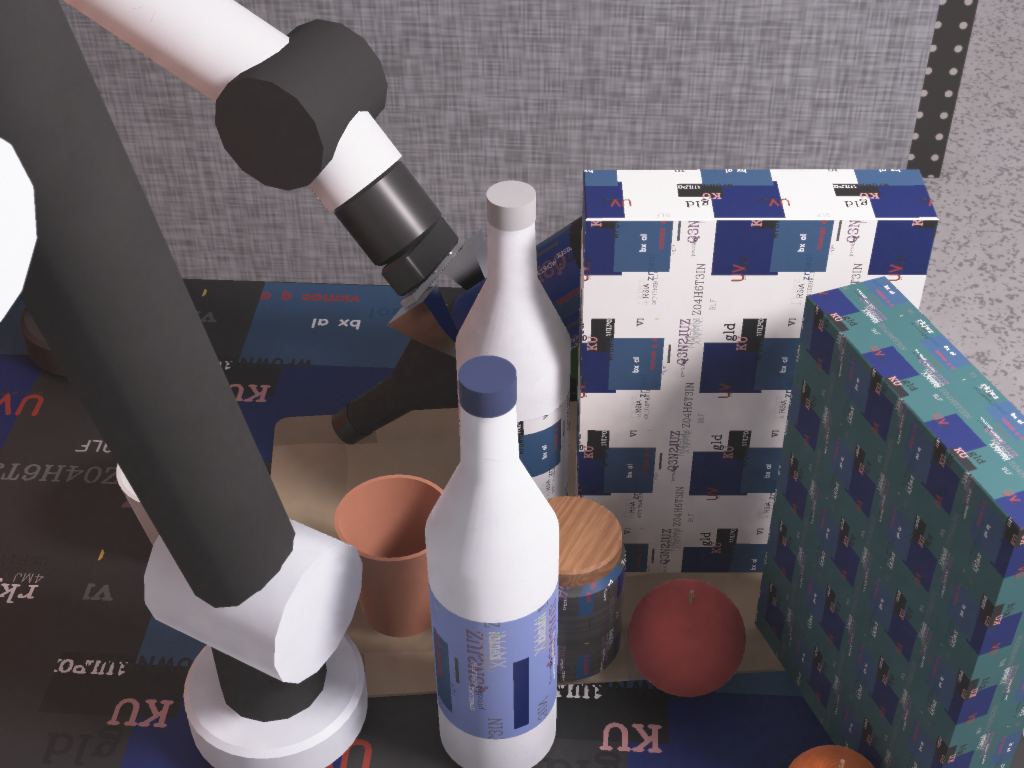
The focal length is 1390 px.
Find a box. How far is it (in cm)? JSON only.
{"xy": [716, 338], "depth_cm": 86.6}
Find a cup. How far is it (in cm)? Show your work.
Position in the image: (391, 532)
Edge pixels: (378, 631), (390, 475)
Apparent span = √((390 - 378)² + (631 - 475)²) = 156 px
True span ≈ 10.8 cm
Depth = focal length · true span / apparent span = 1390 · 10.8 / 156 = 96.2 cm
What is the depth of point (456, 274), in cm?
105.0
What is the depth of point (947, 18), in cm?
265.5
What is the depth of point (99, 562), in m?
1.025
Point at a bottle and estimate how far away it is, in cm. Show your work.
Position in the image: (493, 586)
Edge pixels: (427, 561), (558, 561)
Apparent span = 558 - 427 = 131 px
True span ≈ 7.3 cm
Depth = focal length · true span / apparent span = 1390 · 7.3 / 131 = 77.5 cm
